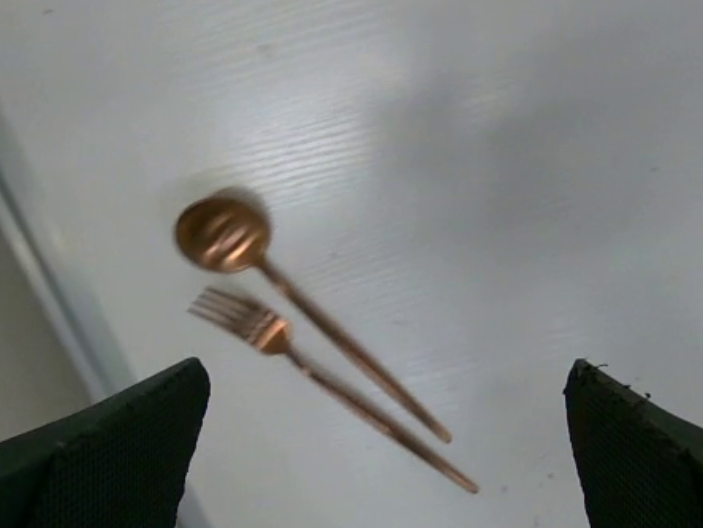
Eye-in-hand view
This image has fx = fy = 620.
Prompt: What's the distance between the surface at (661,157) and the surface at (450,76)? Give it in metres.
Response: ~0.120 m

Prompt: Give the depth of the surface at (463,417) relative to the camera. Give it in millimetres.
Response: ~384 mm

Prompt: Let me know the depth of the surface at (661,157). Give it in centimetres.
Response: ~32.2 cm

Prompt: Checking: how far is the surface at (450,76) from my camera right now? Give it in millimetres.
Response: ~329 mm

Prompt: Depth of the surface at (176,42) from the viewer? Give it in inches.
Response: ~13.6 in

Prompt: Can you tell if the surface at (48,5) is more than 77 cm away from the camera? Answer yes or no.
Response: no

